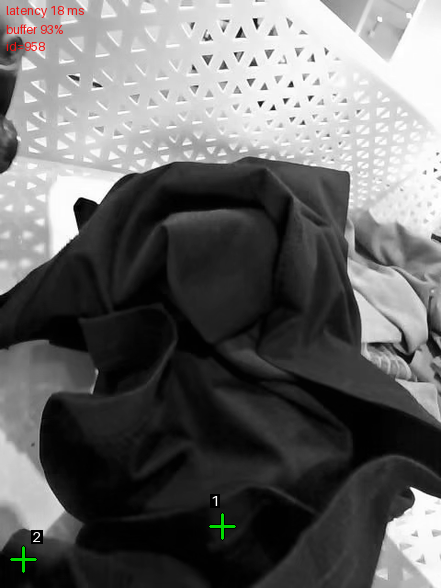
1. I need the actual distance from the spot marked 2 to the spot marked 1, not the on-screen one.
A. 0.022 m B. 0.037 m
B
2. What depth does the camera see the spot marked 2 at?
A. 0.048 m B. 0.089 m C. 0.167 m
A
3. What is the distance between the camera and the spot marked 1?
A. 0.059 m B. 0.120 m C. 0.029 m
A
